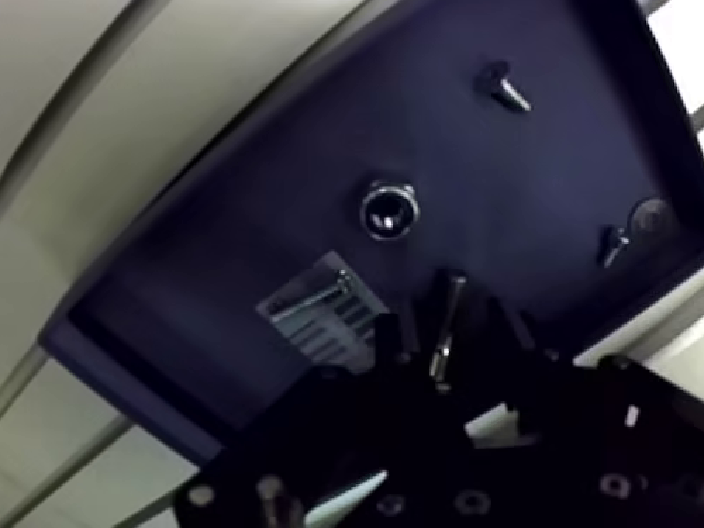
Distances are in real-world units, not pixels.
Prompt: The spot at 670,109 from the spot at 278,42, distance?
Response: 118 millimeters

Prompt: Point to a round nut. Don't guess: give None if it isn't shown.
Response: 389,209

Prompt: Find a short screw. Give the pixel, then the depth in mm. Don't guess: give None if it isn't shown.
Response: 613,247, 176 millimeters

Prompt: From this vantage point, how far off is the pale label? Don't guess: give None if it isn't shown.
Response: 186 millimeters

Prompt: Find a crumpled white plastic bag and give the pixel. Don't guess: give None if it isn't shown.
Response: None

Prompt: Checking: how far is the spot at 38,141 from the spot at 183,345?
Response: 92 millimeters

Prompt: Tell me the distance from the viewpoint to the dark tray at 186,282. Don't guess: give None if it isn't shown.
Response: 180 millimeters

